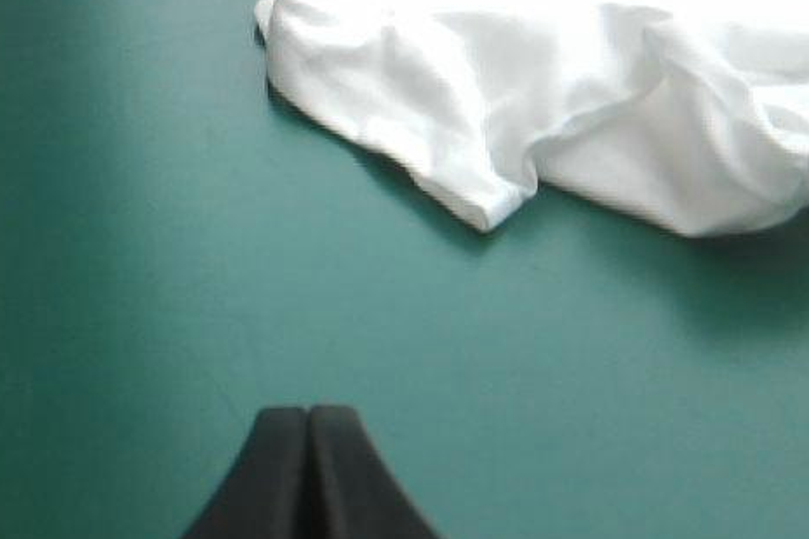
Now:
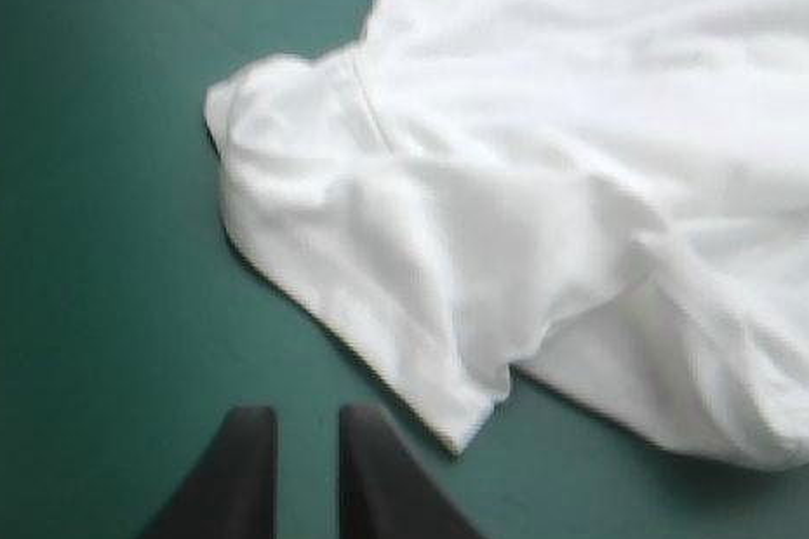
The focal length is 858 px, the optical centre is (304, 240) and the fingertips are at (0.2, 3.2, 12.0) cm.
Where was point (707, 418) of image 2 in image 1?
[721, 172]
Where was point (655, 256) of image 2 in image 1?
[664, 35]
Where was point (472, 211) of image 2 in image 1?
[497, 43]
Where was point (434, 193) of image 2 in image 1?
[461, 38]
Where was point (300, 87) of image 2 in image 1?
out of view
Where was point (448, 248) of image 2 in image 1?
[475, 77]
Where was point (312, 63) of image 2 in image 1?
out of view
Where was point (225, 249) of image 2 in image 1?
[271, 108]
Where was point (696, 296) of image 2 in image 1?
[705, 62]
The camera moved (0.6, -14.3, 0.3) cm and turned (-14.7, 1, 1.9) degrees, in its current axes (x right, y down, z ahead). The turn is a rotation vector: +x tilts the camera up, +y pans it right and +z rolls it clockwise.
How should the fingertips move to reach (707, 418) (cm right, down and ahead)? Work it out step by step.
Match in image 1: (721, 172)
Lens distortion: small
Corrected for the turn = (721, 172) rotated by (14.7, -1, -1.9) degrees = (720, -72)
Parallax in y = -72 - 418 = -490 px
Pixels from centre = -72 - 240 = -312 px
Depth = (focal length * move down - pixels from centre * move ahead) / parallax = (858 * (-14.3) - (-312) * 0.3) / (-490) = (-12269.4 - (-93.6)) / (-490) = -12175.8 / (-490) = 24.8 cm
Right of the camera = (x - centre x) * depth / focal length = (707 - 304) * 24.8 / 858 = 11.6 cm
Down from the camera = (y - centre y) * depth / focal length = (418 - 240) * 24.8 / 858 = 5.1 cm
From the fingertips = (right, down, depth) - fingertips = (11.6, 5.1, 24.8) - (0.2, 3.2, 12.0) = (11.4, 1.9, 12.8) cm
Between the fingers? no
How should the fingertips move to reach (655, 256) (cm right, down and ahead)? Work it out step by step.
Match in image 1: (664, 35)
Lens distortion: small
Corrected for the turn = (664, 35) rotated by (14.7, -1, -1.9) degrees = (671, -230)
Parallax in y = -230 - 256 = -486 px
Pixels from centre = -230 - 240 = -470 px
Depth = (focal length * move down - pixels from centre * move ahead) / parallax = (858 * (-14.3) - (-470) * 0.3) / (-486) = (-12269.4 - (-141)) / (-486) = -12128.4 / (-486) = 25.0 cm
Right of the camera = (x - centre x) * depth / focal length = (655 - 304) * 25.0 / 858 = 10.2 cm
Down from the camera = (y - centre y) * depth / focal length = (256 - 240) * 25.0 / 858 = 0.5 cm
From the fingertips = (right, down, depth) - fingertips = (10.2, 0.5, 25.0) - (0.2, 3.2, 12.0) = (10.0, -2.7, 13.0) cm
Between the fingers? no
